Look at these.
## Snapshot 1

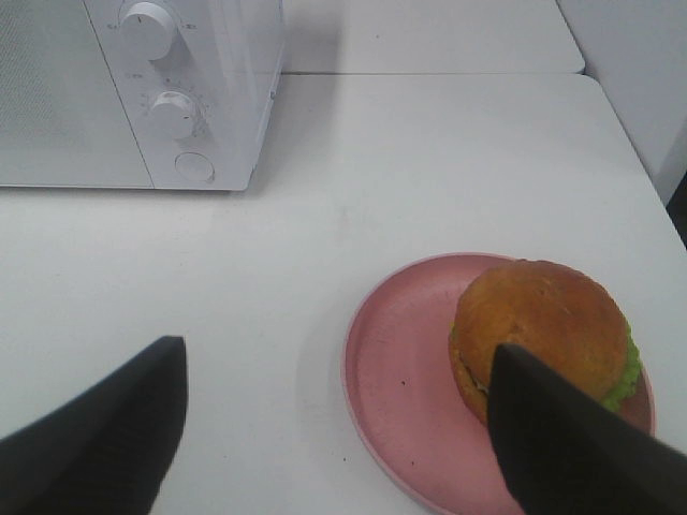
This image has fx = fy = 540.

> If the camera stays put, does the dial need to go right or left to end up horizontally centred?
right
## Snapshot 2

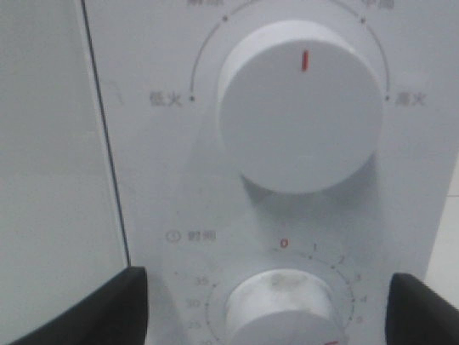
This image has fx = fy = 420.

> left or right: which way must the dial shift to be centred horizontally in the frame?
left
